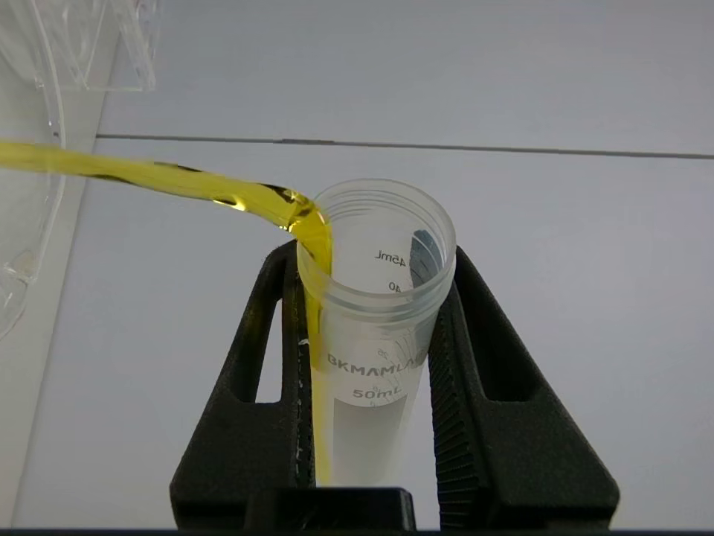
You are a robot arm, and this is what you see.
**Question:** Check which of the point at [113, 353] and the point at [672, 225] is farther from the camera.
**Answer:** That's the point at [672, 225].

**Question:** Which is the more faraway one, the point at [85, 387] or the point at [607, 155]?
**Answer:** The point at [607, 155] is more distant.

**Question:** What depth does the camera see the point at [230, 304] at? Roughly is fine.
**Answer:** It's about 332 mm away.

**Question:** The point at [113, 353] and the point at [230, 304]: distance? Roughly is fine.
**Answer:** Looks like 83 mm.

